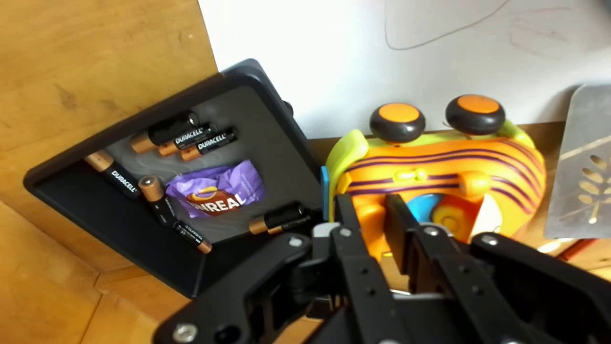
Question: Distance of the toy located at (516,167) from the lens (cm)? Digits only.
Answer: 16.4

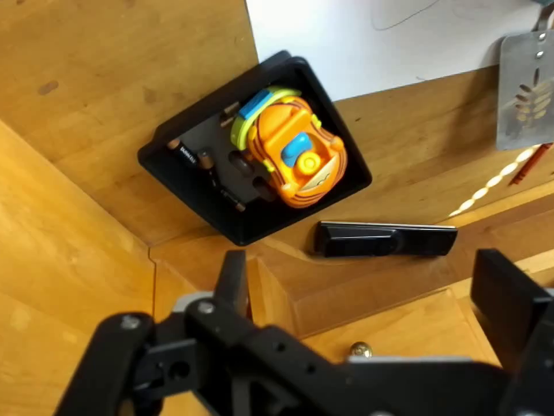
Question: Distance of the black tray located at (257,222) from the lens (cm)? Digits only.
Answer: 48.4

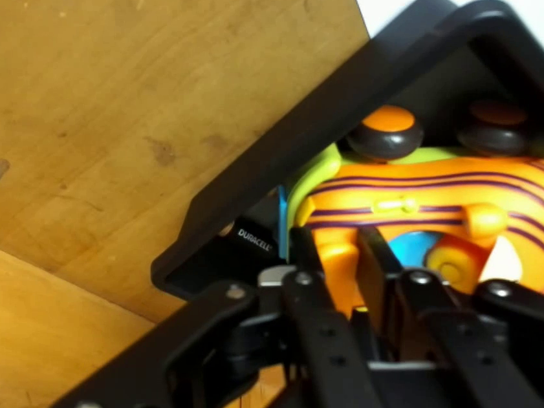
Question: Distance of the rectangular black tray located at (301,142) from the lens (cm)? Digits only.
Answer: 16.1

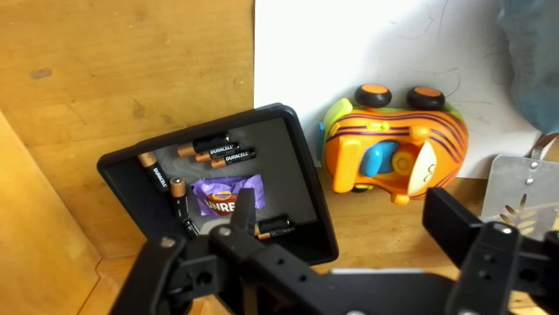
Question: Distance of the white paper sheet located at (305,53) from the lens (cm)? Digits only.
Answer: 25.7

